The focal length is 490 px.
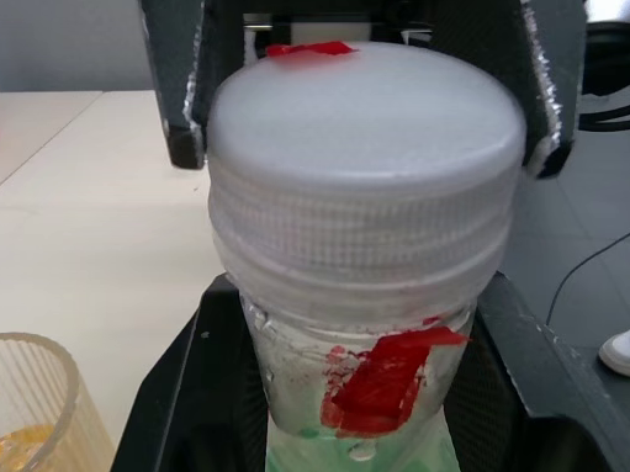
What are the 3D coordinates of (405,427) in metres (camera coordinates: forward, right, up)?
(0.067, 0.012, -0.026)

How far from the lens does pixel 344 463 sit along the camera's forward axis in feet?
0.247

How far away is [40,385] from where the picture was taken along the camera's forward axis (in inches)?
6.81

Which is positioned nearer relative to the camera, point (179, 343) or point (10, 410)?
point (179, 343)

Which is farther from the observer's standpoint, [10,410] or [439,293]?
[10,410]

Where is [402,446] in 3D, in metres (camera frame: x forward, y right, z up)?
(0.073, 0.013, -0.031)

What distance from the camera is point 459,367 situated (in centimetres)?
6.9

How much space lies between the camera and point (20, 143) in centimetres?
50.7

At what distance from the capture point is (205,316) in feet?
0.226

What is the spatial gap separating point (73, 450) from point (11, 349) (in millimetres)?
50

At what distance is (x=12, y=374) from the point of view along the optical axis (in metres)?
0.170

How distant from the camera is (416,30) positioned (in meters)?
0.107

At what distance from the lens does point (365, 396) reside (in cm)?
6.0

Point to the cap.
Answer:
(365, 147)

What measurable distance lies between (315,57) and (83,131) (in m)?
0.544

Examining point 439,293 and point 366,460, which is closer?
point 439,293

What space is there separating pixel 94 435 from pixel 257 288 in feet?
0.447
